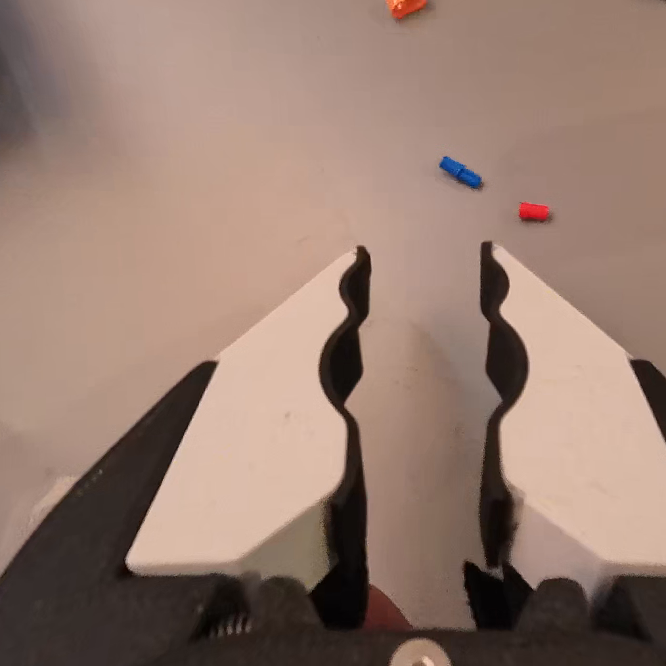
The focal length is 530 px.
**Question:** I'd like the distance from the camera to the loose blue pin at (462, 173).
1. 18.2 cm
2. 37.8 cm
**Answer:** 1

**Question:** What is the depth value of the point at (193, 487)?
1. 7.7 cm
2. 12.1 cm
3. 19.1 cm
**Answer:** 1

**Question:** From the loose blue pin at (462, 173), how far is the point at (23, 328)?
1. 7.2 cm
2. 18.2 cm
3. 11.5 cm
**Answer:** 2

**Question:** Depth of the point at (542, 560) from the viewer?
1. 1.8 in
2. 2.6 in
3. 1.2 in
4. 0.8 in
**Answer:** 2

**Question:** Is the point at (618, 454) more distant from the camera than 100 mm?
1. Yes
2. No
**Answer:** 2

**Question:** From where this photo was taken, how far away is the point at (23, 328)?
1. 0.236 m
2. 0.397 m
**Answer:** 1

